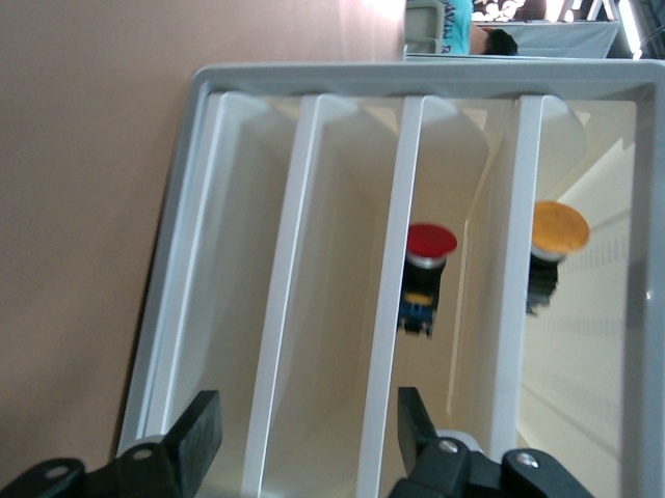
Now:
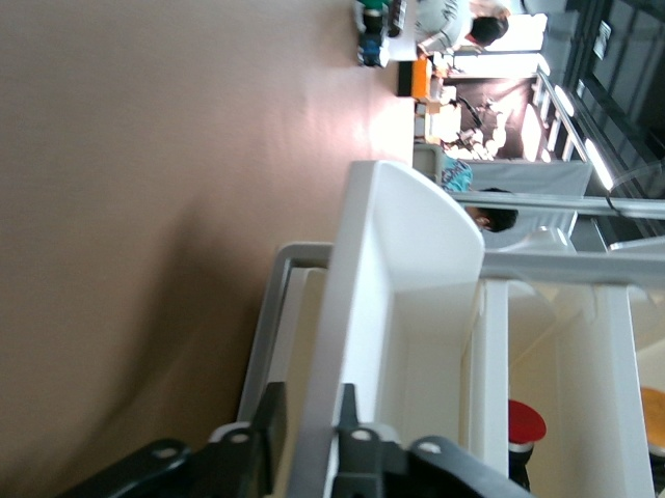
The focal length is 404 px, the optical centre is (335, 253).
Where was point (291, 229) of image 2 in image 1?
[213, 58]
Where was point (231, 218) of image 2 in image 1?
[114, 23]
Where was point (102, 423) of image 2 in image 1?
out of view
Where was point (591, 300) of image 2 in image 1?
[510, 116]
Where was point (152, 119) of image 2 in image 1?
out of view
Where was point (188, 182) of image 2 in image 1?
out of view
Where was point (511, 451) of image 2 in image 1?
[421, 267]
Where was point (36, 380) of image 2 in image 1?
out of view
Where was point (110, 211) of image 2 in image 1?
out of view
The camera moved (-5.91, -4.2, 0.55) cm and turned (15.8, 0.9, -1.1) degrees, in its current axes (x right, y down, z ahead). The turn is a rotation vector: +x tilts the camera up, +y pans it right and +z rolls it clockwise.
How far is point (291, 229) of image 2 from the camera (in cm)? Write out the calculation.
Same point in image 1: (213, 58)
Lens distortion: small
Corrected for the turn = (213, 58) rotated by (-15.8, -0.9, 1.1) degrees = (219, 179)
Parallax in x = 219 - 291 = -72 px
Pixels from centre = 219 - 335 = -116 px
Depth = (focal length * move right - pixels from centre * move ahead) / parallax = (404 * (-5.91) - (-116) * 0.55) / (-72) = (-2387.64 - (-63.8)) / (-72) = -2323.84 / (-72) = 32.3 cm
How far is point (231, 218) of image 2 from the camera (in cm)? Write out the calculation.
Same point in image 1: (114, 23)
Lens distortion: small
Corrected for the turn = (114, 23) rotated by (-15.8, -0.9, 1.1) degrees = (133, 149)
Parallax in x = 133 - 231 = -98 px
Pixels from centre = 133 - 335 = -202 px
Depth = (focal length * move right - pixels from centre * move ahead) / parallax = (404 * (-5.91) - (-202) * 0.55) / (-98) = (-2387.64 - (-111.1)) / (-98) = -2276.54 / (-98) = 23.2 cm
